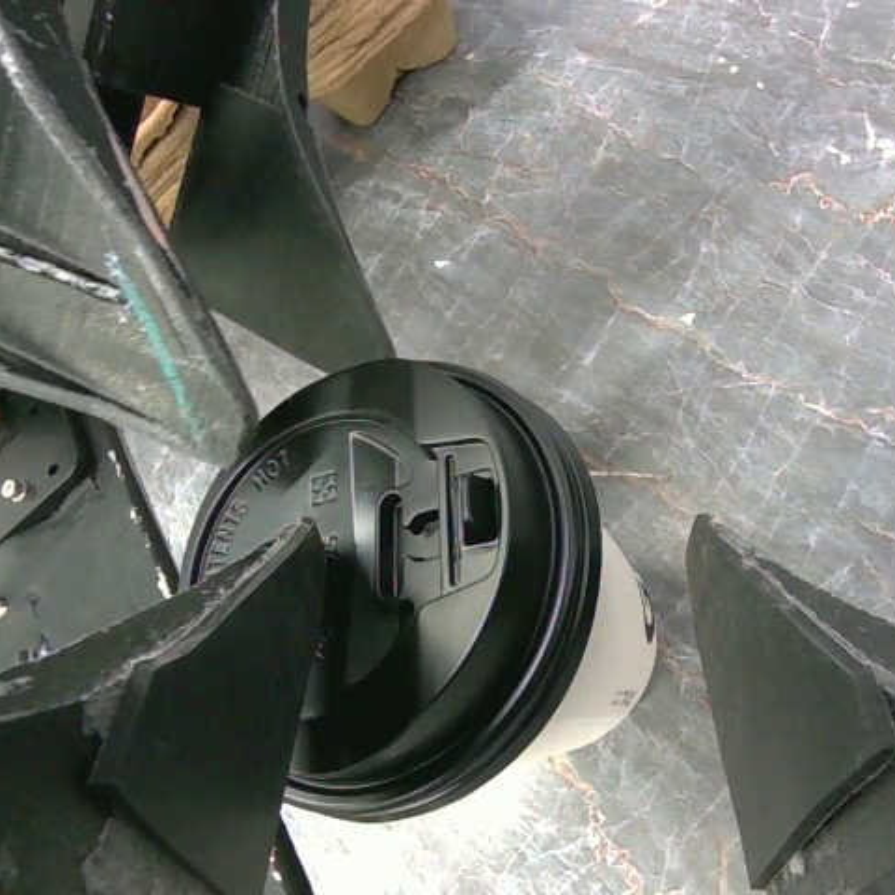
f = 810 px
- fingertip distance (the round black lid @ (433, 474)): 2 cm
